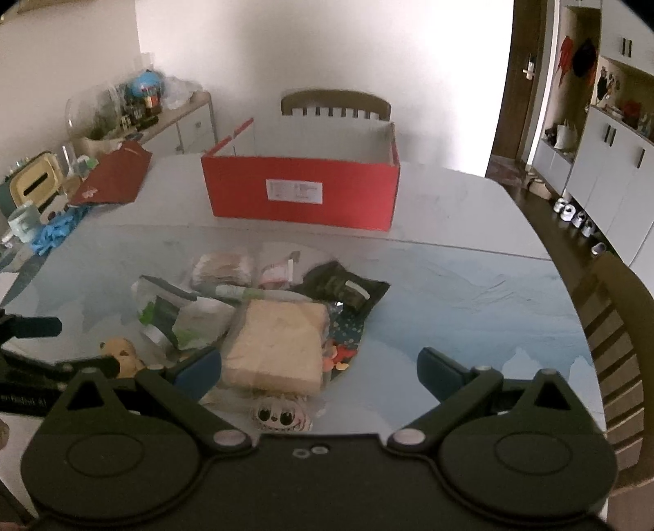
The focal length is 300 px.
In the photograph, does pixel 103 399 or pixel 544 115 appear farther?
pixel 544 115

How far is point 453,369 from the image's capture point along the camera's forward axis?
9.6 cm

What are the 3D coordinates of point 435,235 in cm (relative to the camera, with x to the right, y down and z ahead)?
(17.2, -6.6, 43.1)

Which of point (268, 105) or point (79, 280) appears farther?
point (268, 105)

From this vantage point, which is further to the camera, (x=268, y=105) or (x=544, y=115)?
(x=544, y=115)

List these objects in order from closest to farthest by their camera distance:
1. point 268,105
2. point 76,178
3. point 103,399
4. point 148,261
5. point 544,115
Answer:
1. point 103,399
2. point 148,261
3. point 76,178
4. point 268,105
5. point 544,115

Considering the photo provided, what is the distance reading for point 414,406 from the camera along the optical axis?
253 mm

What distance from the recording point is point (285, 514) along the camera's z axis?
37mm

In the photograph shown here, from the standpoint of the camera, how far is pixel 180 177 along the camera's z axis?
1.939 feet

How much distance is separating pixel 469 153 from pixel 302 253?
1.19 m

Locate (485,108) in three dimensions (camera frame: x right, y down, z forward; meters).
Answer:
(0.707, -0.732, 1.017)

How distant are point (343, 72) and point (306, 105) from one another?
0.21 meters

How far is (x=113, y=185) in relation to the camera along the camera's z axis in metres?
0.53

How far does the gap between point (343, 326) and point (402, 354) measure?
0.225 ft

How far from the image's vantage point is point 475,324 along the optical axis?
0.32 m

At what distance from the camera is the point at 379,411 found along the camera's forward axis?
0.827 feet

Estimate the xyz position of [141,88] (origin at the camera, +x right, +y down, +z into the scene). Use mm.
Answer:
(-768, -821, 946)

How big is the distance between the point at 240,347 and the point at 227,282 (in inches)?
4.58

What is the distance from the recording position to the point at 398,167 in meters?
0.36

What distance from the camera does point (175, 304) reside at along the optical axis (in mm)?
283

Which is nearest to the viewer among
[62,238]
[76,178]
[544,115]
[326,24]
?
[62,238]

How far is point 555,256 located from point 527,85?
177.8 centimetres

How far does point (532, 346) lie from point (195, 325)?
0.37 metres
